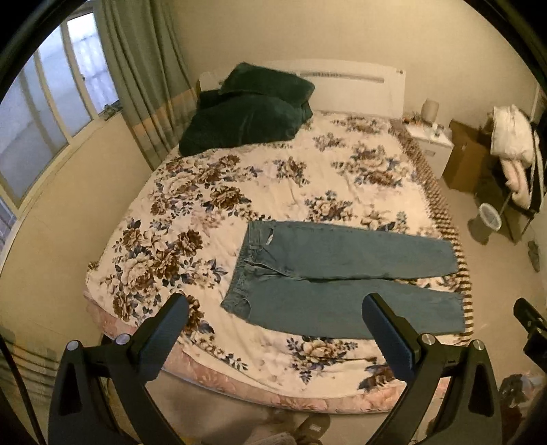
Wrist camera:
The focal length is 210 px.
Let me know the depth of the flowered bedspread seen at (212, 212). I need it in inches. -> Approx. 37.3 inches.
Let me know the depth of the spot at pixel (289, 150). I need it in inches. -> Approx. 46.4 inches.
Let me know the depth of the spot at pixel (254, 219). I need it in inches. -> Approx. 35.1 inches.
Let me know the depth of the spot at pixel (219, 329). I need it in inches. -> Approx. 25.1 inches.
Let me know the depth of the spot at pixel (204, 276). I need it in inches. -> Approx. 29.9 inches.
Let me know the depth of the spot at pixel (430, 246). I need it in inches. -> Approx. 26.7 inches.
